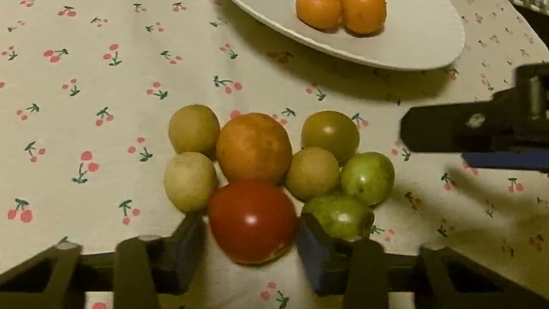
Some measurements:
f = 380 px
Prompt: Someone sharing the camera's viewpoint is told to glance toward the cloth near (24, 82). With 12 o'clock straight ahead, should they glance nearer 9 o'clock or 3 o'clock?
Response: 9 o'clock

Prompt: Would the cloth near (24, 82) have to move leftward in the picture to reach its centre?
Response: No

